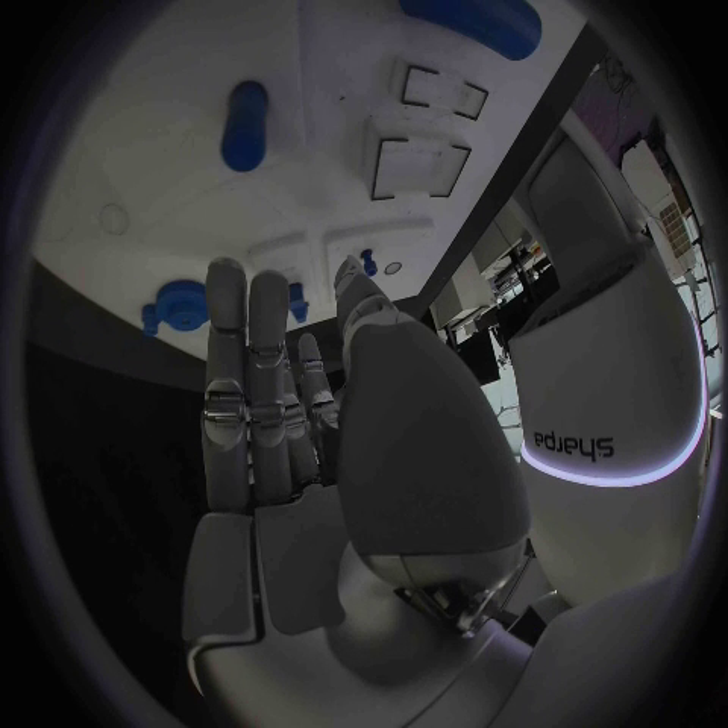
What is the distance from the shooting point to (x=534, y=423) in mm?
197

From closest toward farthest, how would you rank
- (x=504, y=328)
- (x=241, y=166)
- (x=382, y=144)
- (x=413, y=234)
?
(x=241, y=166) → (x=382, y=144) → (x=413, y=234) → (x=504, y=328)

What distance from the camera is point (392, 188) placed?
0.12 m

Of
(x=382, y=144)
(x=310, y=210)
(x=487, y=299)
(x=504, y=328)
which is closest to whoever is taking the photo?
(x=382, y=144)

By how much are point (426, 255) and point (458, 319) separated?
1.62 metres

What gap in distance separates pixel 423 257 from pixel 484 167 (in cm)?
11.7

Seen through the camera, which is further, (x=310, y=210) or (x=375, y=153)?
(x=310, y=210)

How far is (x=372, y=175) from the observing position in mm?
105

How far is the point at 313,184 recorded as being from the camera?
0.12 metres

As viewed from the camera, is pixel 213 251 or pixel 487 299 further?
pixel 487 299

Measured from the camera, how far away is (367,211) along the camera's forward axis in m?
0.15

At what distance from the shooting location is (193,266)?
0.410ft

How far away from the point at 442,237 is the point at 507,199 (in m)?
0.09

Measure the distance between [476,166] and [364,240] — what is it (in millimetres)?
116

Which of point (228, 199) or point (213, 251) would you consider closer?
point (228, 199)

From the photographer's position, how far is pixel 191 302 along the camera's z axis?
143 mm

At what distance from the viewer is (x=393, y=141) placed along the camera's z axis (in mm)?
85

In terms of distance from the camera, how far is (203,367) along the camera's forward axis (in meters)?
0.30

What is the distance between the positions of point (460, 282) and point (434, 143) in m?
1.54

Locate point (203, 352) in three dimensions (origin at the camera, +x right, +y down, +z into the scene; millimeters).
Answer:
(-238, -13, 258)

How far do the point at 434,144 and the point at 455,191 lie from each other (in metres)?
0.07

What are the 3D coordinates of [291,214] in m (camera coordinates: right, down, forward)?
(-0.050, -0.088, 0.131)

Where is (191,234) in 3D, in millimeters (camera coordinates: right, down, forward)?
(-115, -71, 101)
